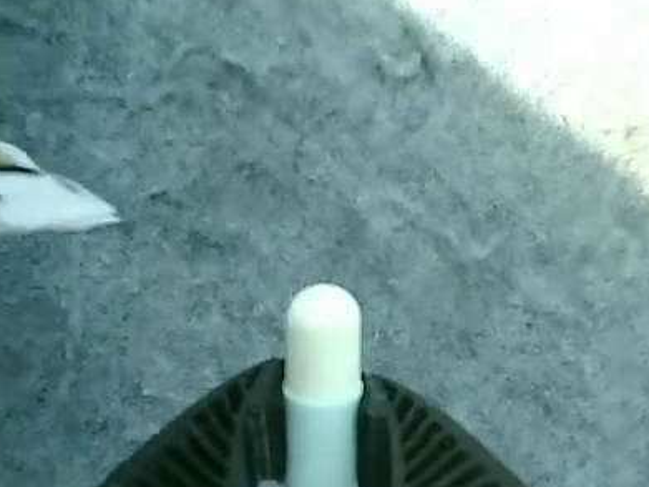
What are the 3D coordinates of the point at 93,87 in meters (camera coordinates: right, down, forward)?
(-0.059, -0.040, 0.196)

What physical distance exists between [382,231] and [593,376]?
71 mm

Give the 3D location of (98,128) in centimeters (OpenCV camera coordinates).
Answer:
(-5.8, -3.0, 19.7)

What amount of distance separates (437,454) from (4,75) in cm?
15.1

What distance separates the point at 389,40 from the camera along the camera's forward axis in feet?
0.64

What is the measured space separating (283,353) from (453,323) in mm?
47

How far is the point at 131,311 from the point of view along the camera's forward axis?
0.20 metres

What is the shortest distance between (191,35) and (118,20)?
19mm

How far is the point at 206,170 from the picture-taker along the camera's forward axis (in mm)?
198

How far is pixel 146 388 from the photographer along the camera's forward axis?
203 mm

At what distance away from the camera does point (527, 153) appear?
198 mm

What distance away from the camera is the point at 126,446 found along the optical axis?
204mm

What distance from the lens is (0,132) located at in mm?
197

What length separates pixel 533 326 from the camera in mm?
203
